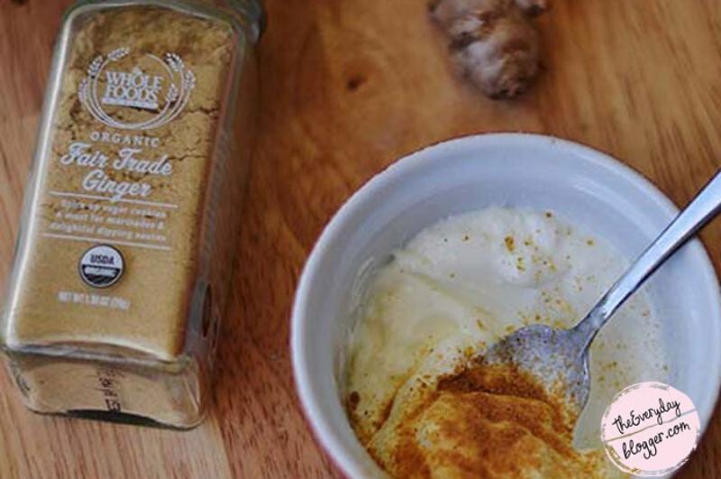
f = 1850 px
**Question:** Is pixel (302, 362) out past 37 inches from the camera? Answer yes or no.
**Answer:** no

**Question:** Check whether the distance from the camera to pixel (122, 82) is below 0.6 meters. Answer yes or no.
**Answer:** yes

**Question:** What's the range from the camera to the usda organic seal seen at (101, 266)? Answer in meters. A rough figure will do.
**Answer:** about 0.46 meters

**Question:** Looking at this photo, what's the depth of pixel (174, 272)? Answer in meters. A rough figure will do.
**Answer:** about 0.46 meters

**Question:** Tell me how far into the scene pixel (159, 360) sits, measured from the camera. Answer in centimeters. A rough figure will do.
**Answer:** about 45 centimeters

